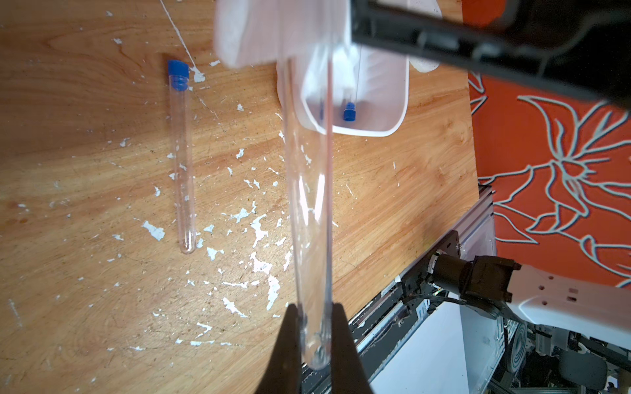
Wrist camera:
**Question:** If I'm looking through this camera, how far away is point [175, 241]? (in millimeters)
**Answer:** 208

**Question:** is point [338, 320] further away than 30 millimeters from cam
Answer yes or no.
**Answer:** Yes

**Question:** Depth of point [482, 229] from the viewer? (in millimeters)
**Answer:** 593

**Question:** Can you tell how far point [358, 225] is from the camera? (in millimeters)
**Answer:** 338

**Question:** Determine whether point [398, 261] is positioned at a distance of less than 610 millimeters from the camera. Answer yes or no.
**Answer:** Yes

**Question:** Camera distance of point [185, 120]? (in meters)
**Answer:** 0.206

